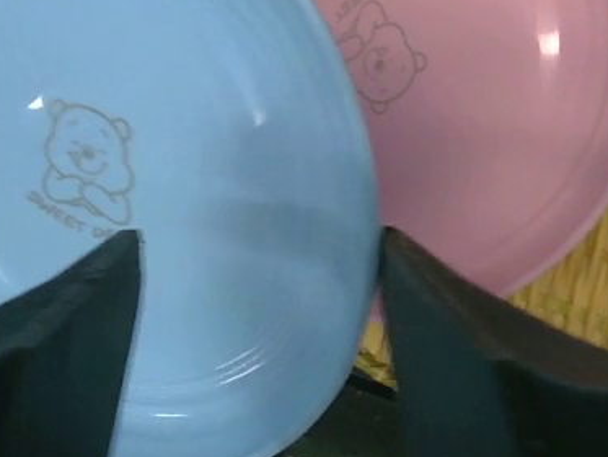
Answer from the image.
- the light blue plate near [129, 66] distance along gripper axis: 5.3 cm
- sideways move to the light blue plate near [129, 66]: 3.7 cm left
